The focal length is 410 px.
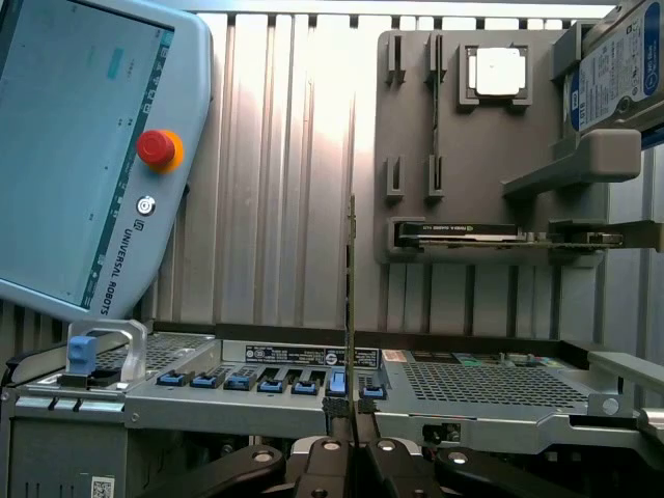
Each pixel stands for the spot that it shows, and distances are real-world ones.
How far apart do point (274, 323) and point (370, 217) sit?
13.5cm

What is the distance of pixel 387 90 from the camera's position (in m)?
0.38

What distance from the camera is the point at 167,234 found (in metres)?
0.36

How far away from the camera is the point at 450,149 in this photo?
0.38m

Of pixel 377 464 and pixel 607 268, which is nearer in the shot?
pixel 377 464

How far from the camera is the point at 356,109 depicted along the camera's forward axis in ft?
1.27

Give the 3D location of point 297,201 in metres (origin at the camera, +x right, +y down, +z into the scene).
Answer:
(-0.032, -0.049, 0.389)

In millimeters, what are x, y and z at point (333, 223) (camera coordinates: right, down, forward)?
(2, -29, 387)

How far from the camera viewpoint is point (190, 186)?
0.39 metres

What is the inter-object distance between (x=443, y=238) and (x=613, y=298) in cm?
20.0

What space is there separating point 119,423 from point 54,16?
0.37 meters

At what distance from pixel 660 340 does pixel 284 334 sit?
0.35 m

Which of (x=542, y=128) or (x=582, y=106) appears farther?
(x=542, y=128)

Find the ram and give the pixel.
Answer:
(350, 291)

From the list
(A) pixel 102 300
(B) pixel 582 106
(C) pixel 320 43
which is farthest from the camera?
(C) pixel 320 43

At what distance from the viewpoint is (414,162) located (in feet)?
1.24

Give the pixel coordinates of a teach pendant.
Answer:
[92,156]

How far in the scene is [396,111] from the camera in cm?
37.9

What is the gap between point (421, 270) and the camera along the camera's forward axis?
0.38m
